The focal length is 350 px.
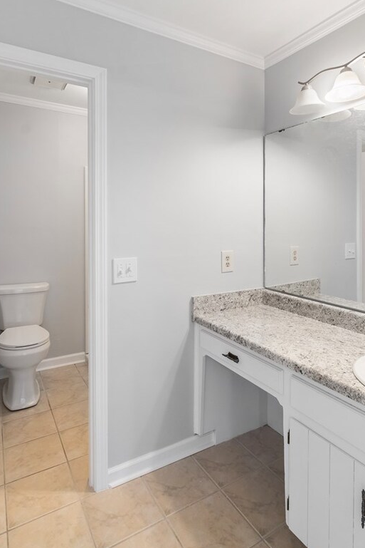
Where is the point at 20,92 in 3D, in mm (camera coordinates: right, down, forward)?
(-1265, -1427, 2697)

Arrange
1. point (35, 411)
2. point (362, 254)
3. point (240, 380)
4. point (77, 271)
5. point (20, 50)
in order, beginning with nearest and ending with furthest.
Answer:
1. point (20, 50)
2. point (362, 254)
3. point (240, 380)
4. point (35, 411)
5. point (77, 271)

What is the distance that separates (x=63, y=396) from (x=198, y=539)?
158 centimetres

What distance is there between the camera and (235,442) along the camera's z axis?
217 cm

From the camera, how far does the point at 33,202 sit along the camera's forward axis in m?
3.00

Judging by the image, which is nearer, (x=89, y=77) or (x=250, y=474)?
(x=89, y=77)

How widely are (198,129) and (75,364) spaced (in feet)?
7.96

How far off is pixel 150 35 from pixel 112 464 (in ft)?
7.10

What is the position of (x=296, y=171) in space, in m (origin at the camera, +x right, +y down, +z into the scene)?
(0.66, -0.60, 1.96)

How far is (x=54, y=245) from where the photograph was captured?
3119 mm

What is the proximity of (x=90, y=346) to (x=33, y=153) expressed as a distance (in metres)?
2.01

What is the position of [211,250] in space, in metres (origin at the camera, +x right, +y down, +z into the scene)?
(0.17, -0.14, 1.99)

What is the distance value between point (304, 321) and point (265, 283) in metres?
0.44

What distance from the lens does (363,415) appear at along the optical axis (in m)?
1.07

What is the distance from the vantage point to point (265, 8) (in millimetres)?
1563

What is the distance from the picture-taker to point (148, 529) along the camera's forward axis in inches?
62.0

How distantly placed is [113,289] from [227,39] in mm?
1477

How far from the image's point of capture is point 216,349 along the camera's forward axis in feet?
5.93

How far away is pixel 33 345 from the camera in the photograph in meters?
2.53

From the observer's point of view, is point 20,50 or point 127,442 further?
point 127,442

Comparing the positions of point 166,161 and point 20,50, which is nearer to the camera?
point 20,50

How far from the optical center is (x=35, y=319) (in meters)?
2.97

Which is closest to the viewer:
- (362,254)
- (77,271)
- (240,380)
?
(362,254)
